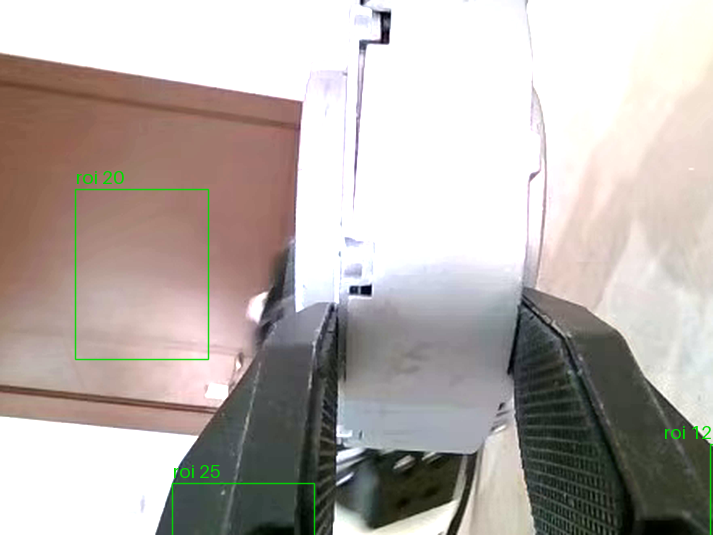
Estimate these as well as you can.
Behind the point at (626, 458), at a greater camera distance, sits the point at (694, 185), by 95 mm.
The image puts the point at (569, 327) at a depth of 77 mm.
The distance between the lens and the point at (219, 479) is 62 mm.
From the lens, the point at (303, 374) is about 72 mm away.
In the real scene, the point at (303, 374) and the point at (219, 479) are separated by 15 mm, point to point.
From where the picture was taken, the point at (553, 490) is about 77 mm away.
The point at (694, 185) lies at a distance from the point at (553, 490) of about 112 mm.
